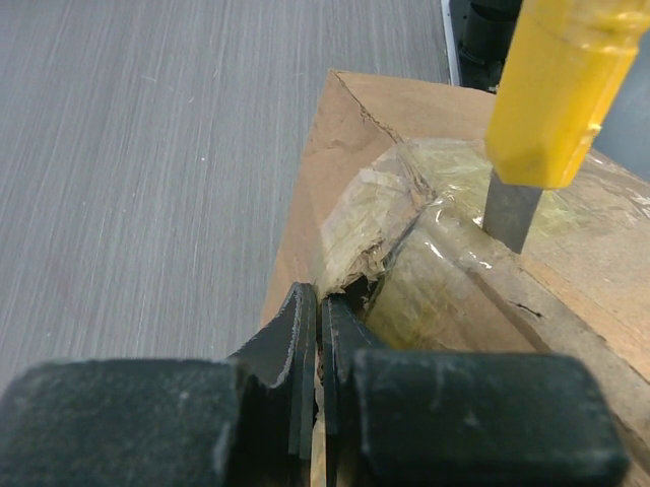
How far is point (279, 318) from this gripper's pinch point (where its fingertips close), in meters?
0.04

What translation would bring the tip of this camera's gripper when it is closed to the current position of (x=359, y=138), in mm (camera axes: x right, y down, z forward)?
(16, -60, 6)

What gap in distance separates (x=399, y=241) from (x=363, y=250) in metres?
0.01

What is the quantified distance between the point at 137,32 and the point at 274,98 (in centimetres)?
26.1

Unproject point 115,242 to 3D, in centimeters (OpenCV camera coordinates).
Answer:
(-23.7, -0.3, 44.6)

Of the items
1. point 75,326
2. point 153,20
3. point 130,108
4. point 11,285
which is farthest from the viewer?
point 153,20

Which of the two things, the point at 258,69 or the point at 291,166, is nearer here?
the point at 291,166

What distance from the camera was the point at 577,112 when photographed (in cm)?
5.4

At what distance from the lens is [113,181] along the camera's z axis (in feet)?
1.57

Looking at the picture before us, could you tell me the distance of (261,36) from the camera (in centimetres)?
53.2

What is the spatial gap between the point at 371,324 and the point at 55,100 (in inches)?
24.33

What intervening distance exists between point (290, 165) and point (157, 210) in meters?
0.16

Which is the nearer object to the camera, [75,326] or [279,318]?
[279,318]

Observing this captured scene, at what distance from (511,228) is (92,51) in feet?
2.22

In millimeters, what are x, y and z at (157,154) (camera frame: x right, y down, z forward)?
(-205, -111, 483)

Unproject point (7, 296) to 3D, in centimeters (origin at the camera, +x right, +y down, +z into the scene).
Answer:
(-35.6, 5.7, 44.1)

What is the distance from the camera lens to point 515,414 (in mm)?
32

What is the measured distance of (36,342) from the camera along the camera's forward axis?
0.41 metres

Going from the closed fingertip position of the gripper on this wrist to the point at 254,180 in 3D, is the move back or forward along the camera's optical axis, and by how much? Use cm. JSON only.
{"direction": "forward", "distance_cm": 29.9}

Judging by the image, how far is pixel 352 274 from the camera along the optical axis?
12.3cm

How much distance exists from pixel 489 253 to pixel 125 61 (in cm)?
61.9

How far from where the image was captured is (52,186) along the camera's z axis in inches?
19.32

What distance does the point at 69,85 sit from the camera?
0.55 m

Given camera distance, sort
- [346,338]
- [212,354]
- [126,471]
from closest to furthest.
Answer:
[126,471], [346,338], [212,354]

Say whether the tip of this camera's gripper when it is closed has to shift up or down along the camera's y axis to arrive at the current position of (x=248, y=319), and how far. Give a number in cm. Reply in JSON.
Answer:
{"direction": "down", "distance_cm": 5.4}

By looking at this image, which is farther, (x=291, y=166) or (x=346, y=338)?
(x=291, y=166)

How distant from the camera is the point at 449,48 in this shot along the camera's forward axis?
478 millimetres
